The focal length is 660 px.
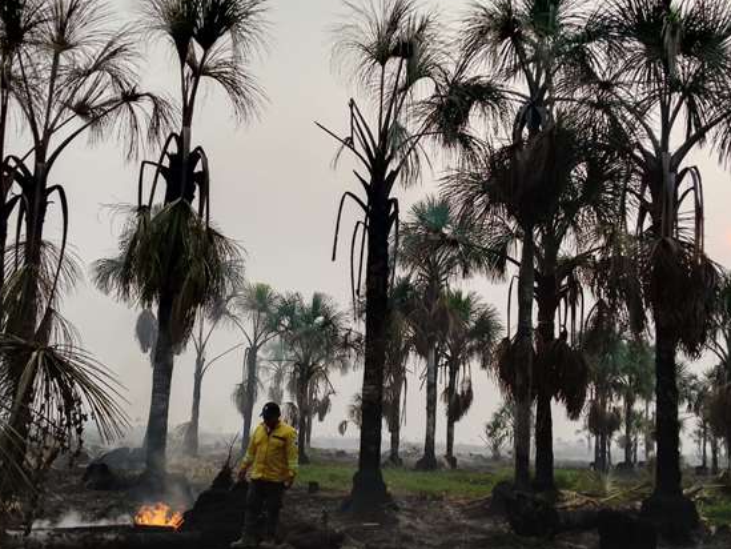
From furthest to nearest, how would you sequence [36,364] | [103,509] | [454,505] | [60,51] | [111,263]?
[111,263], [454,505], [103,509], [60,51], [36,364]

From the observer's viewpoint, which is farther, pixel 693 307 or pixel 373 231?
pixel 373 231

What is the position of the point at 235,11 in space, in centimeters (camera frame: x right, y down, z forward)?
(-278, -556, 1434)

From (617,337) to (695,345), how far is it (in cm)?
703

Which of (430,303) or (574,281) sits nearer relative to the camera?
(574,281)

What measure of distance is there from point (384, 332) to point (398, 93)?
5.82 meters

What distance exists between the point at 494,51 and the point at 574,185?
383 cm

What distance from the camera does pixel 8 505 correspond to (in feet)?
13.5

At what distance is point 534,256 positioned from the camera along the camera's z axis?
1692cm

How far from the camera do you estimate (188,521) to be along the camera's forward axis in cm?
985

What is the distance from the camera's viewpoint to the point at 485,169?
16807 millimetres

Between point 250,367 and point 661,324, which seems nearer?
point 661,324

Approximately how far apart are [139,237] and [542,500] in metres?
9.29

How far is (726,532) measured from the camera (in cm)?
1307

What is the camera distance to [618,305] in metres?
13.0

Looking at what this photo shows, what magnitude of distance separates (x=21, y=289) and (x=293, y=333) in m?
35.3

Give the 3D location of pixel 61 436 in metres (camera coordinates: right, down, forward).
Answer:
(-1.82, 0.97, 3.87)

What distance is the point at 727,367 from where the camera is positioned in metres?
28.9

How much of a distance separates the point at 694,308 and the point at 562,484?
11.1 metres

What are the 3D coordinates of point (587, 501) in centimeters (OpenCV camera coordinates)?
(546, 559, 1629)

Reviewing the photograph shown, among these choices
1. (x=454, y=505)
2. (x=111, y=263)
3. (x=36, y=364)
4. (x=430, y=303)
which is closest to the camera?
(x=36, y=364)

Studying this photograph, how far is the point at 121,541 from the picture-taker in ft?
28.0

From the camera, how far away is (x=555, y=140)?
1472 cm
